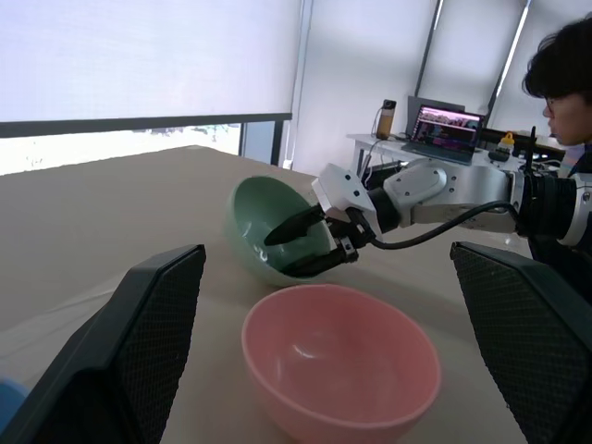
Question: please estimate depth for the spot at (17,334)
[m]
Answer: 0.284 metres

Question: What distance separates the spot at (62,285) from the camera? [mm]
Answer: 345 millimetres

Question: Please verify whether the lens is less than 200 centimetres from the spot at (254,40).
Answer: yes

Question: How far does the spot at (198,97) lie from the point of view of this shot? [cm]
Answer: 92.9 centimetres

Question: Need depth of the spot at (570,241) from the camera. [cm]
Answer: 33.4 centimetres

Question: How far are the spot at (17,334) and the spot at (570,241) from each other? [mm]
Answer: 480 millimetres

